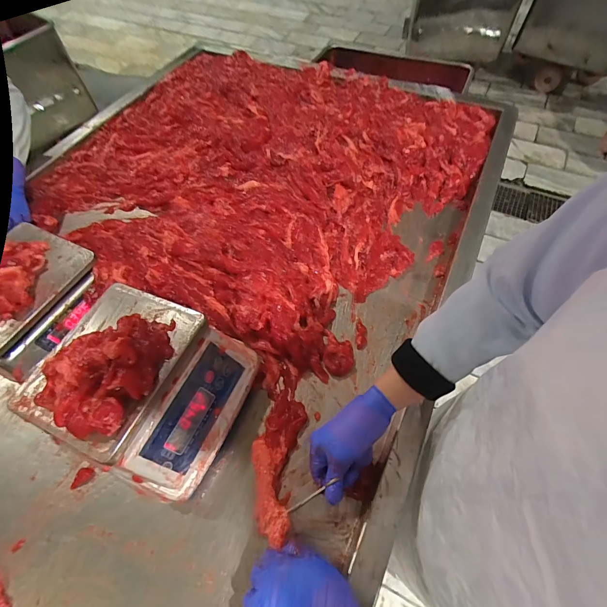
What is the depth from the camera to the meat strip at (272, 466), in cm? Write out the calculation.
Edges: (289, 366), (262, 535)
Real span across the line of sight ≈ 25.6 cm
Span in the image = √((289 − 262)² + (535 − 366)²) = 171 px
Focal length ≈ 340 px
Distance from the camera = focal length × real span ÷ span in the image = 340 × 25.6 ÷ 171 = 50.9 cm
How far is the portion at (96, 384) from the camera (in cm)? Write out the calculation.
Edges: (173, 321), (75, 437)
Real span across the line of sight ≈ 18.8 cm
Span in the image = √((173 − 75)² + (437 − 321)²) = 152 px
Distance from the camera = focal length × real span ÷ span in the image = 340 × 18.8 ÷ 152 = 42.1 cm
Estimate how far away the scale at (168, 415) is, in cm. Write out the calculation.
Edges: (59, 343), (222, 444)
Real span across the line of sight ≈ 27.2 cm
Span in the image = √((222 − 59)² + (444 − 343)²) = 192 px
Distance from the camera = focal length × real span ÷ span in the image = 340 × 27.2 ÷ 192 = 48.2 cm
